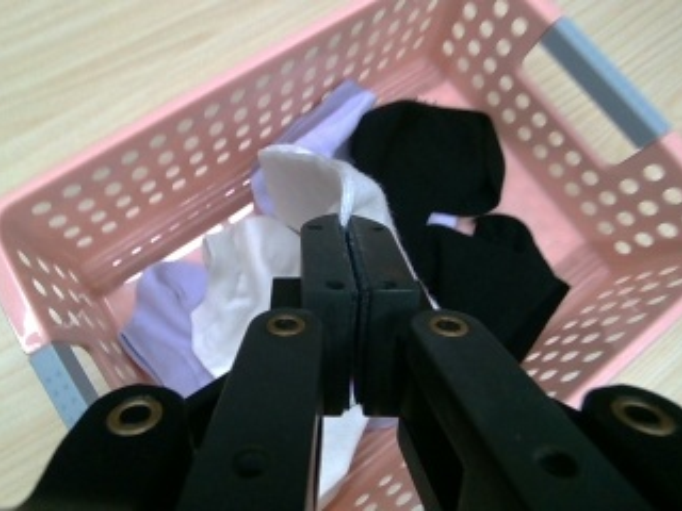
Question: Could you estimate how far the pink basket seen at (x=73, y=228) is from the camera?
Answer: Close to 22.7 cm.

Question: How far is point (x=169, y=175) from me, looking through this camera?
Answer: About 24.6 cm from the camera.

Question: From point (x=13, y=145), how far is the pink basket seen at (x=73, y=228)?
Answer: Straight line: 10.1 cm.

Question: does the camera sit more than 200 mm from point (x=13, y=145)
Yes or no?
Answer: yes

